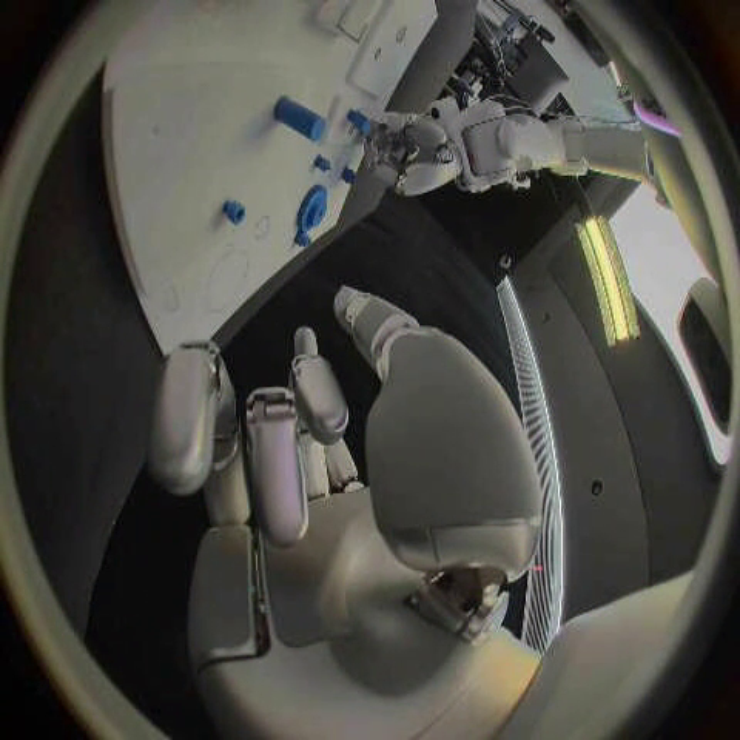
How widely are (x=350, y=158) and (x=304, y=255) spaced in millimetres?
176

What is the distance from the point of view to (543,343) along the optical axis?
1.504 metres

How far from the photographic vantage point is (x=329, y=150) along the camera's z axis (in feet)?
0.696

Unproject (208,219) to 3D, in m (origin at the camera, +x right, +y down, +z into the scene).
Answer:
(-0.115, -0.089, 0.113)

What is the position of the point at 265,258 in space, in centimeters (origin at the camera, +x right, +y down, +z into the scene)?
(-13.1, -11.9, 24.4)

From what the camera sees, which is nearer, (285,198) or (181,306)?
(181,306)

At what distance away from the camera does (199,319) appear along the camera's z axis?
0.174m

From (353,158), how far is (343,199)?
0.090m

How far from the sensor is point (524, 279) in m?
2.080

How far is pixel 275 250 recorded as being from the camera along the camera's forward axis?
25.4 centimetres

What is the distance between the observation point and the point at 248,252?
198mm

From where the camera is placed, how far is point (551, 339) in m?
1.424

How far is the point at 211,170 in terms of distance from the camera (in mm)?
89

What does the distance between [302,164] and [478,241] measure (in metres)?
2.944

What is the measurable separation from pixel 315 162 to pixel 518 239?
10.432ft

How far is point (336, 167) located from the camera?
261 mm

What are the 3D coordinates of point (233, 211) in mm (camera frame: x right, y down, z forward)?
(-97, -94, 119)

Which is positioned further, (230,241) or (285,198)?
(285,198)

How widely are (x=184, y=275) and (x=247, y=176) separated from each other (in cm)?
8.0

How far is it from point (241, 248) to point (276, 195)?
0.196ft
